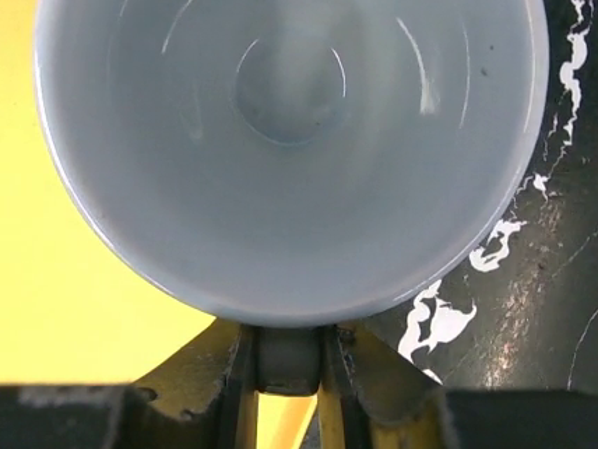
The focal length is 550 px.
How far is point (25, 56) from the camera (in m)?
0.186
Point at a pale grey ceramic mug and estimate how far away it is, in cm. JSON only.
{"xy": [291, 74], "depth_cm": 11.6}
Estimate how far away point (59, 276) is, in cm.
20.1
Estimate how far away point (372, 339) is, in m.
0.102
